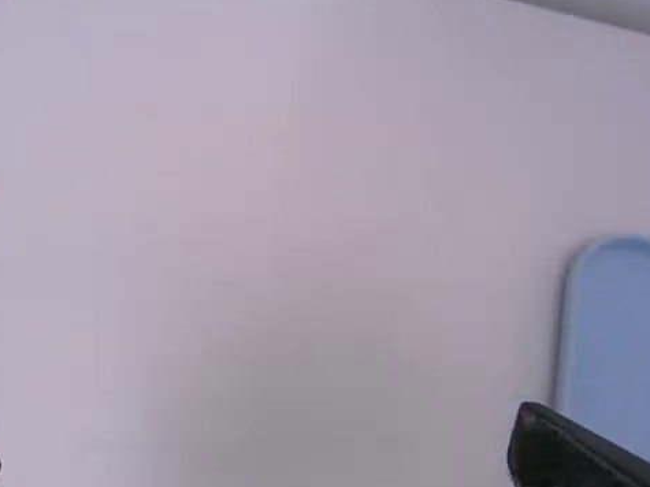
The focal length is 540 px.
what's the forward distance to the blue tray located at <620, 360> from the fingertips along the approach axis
That'd be 14.6 cm.
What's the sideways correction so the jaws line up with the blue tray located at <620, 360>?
Just about 18.8 cm right.
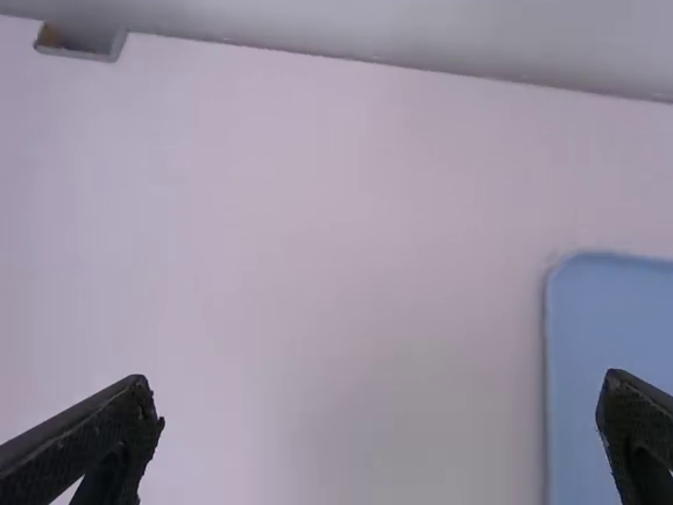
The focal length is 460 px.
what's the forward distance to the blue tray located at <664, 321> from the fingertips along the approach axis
That'd be 16.9 cm.
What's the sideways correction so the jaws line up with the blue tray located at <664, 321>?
Just about 18.7 cm right.
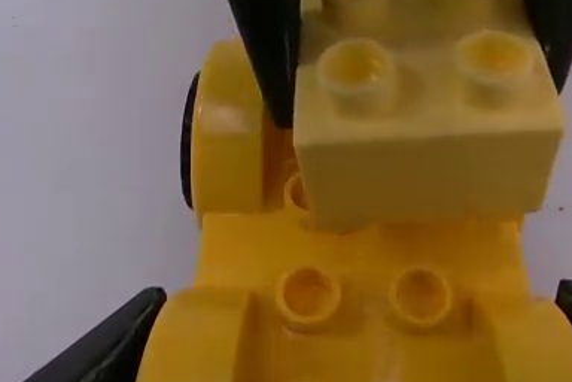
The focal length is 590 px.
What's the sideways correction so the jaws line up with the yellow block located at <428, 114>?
Just about 0.8 cm right.
